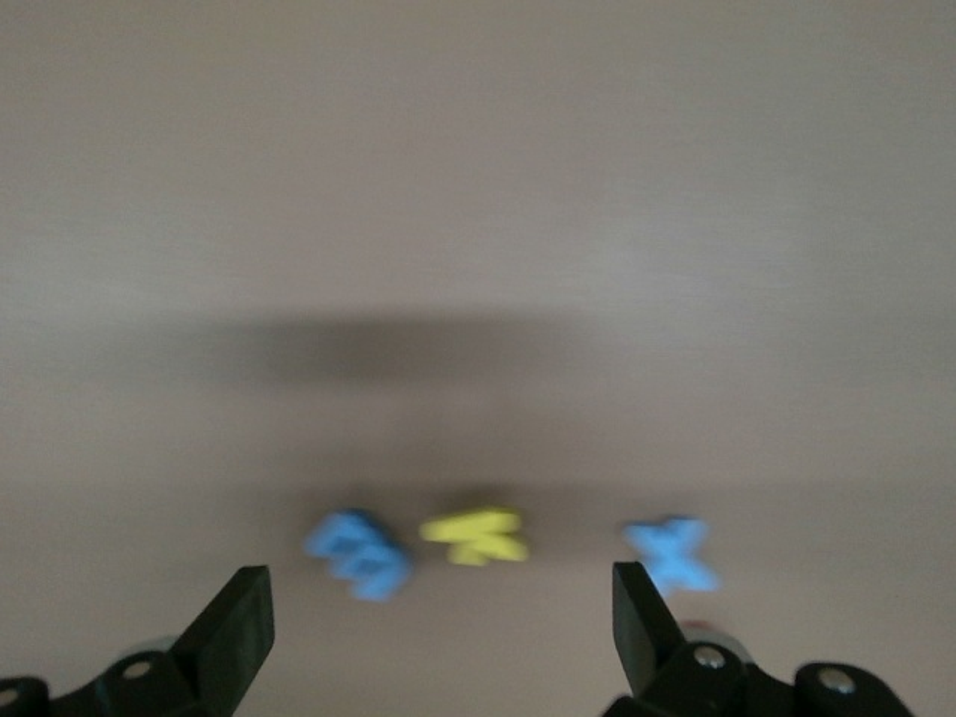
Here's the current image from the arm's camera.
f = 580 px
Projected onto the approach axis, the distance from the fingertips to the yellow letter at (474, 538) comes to 8 centimetres.
